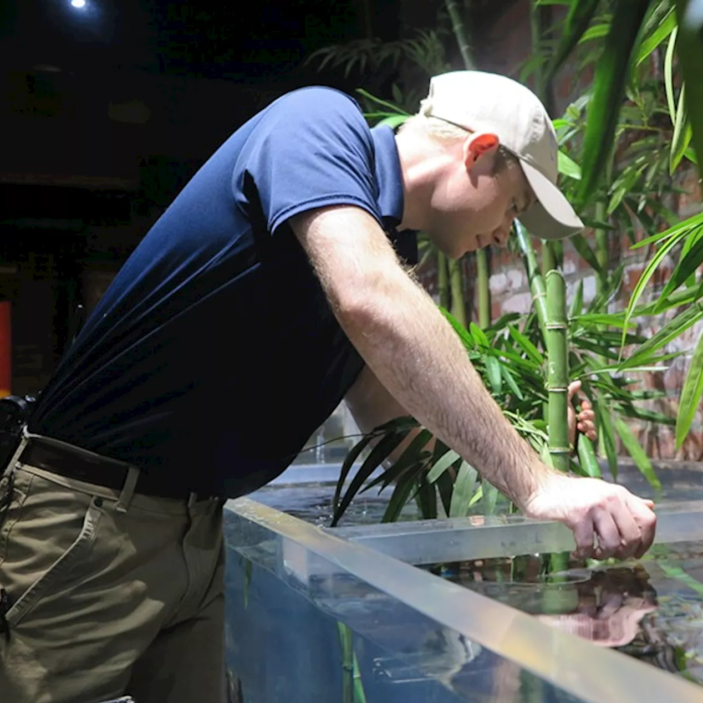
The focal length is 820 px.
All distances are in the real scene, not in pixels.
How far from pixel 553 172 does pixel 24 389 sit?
6.64 feet

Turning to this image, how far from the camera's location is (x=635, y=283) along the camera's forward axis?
1.83 metres

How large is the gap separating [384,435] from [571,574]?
0.43 meters

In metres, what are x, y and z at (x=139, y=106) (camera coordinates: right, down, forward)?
(-0.65, -0.76, 2.52)

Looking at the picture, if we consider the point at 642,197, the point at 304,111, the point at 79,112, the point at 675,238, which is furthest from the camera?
the point at 79,112

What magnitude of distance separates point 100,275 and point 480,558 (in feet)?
6.35

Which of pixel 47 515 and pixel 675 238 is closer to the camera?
pixel 47 515

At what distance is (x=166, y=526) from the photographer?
0.90 metres

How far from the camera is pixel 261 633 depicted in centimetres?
123

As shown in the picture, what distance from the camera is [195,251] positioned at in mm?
836

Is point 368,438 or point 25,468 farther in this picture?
point 368,438

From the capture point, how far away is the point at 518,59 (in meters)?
2.33

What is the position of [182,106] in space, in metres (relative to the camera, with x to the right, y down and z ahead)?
(-0.52, -0.76, 2.53)

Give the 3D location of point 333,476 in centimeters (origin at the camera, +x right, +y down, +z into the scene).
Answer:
(-5, 31, 205)

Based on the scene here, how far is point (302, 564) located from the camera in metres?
0.84

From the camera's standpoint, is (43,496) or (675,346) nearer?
(43,496)

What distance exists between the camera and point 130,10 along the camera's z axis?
91.0 inches

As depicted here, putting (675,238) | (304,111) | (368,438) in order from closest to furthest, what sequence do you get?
1. (304,111)
2. (675,238)
3. (368,438)

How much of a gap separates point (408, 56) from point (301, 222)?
2.12 m

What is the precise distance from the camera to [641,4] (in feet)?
0.99

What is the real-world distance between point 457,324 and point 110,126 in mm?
1611

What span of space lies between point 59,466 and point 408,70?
2317mm

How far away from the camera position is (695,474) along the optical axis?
1.56 meters
